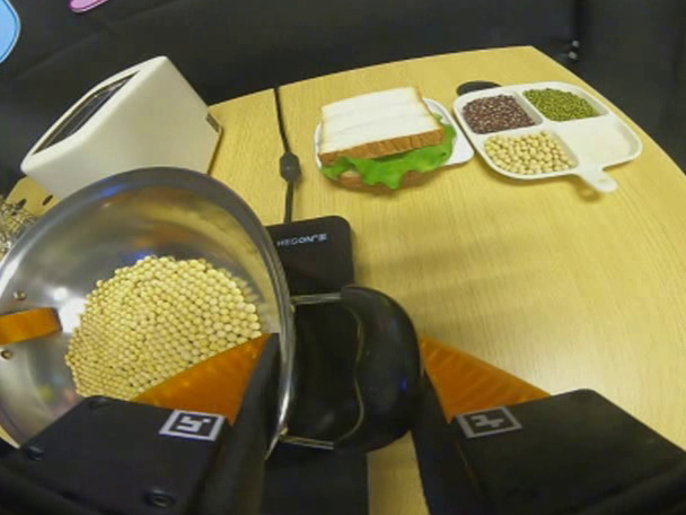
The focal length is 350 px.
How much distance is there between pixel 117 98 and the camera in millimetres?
203

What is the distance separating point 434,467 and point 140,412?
79 millimetres

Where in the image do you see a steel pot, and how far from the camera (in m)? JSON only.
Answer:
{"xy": [108, 232], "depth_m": 0.207}

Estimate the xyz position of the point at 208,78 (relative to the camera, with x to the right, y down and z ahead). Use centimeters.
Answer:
(-24.9, -36.7, 50.8)

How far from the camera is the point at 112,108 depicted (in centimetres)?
19.6

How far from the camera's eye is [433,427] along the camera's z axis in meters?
0.084

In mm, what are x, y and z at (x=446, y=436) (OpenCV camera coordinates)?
(27, 53, 73)

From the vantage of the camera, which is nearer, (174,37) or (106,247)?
(106,247)

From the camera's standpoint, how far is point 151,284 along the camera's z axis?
0.206 meters

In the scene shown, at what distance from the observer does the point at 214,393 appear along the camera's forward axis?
9.3cm

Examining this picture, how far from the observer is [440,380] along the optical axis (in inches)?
4.04

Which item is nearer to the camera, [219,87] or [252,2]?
[252,2]

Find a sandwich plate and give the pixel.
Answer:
[385,136]

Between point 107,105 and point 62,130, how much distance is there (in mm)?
80

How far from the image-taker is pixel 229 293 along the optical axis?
0.193 meters

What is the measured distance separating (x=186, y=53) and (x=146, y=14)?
133 millimetres

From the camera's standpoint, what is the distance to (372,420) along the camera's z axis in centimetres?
10.0

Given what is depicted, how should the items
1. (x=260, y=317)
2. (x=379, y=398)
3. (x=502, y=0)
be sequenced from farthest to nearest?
(x=502, y=0), (x=260, y=317), (x=379, y=398)

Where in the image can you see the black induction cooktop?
(313,249)

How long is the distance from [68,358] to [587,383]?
0.363m

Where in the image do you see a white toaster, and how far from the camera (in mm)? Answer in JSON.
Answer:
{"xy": [126, 119], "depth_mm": 216}
